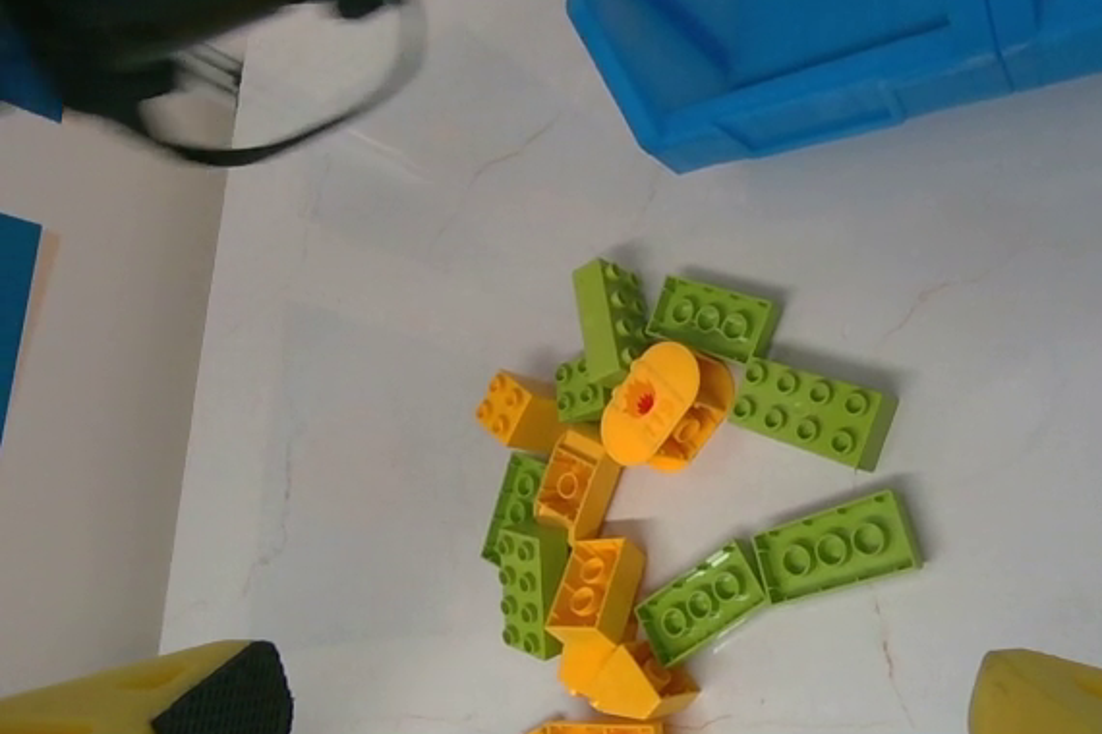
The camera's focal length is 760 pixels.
For the light green lego at [832, 418], the width is 30 mm.
In this image, the depth of the light green lego at [832, 418] is roughly 308 mm.
The maximum extent of the light green lego at [832, 418] is roughly 65 mm.
